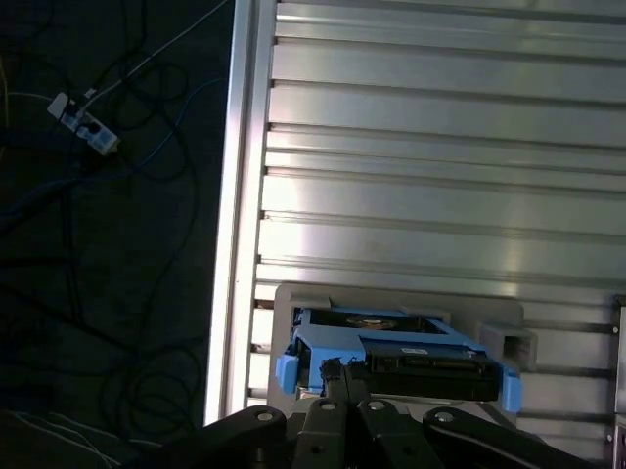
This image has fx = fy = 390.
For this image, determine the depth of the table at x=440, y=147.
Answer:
About 34.5 centimetres from the camera.
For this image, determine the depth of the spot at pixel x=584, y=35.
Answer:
About 34.5 centimetres from the camera.
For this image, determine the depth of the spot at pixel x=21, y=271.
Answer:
About 114.9 centimetres from the camera.
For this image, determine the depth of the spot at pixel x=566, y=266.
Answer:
About 34.1 centimetres from the camera.
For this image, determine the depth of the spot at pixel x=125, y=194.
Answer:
About 116.4 centimetres from the camera.
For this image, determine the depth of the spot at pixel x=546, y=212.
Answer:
About 34.2 centimetres from the camera.
